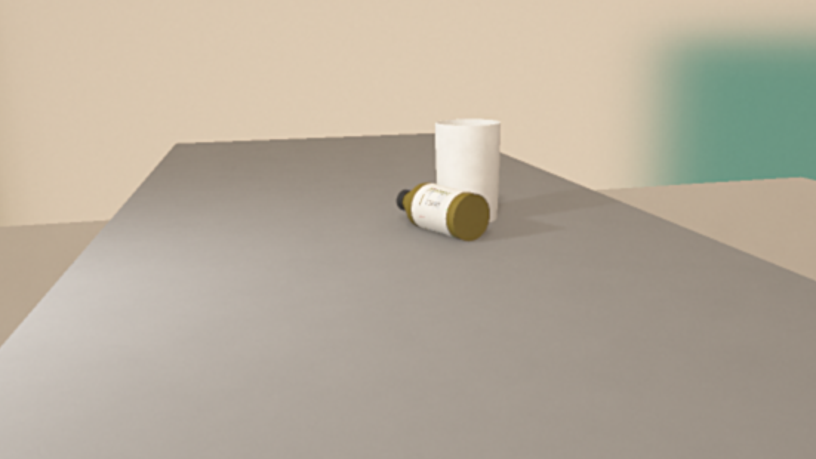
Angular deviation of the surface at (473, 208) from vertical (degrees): 0
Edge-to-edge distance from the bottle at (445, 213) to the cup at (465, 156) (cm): 0.7
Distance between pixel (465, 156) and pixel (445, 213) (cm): 10.9
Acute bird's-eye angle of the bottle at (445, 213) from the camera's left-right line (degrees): 54
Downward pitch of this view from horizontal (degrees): 14
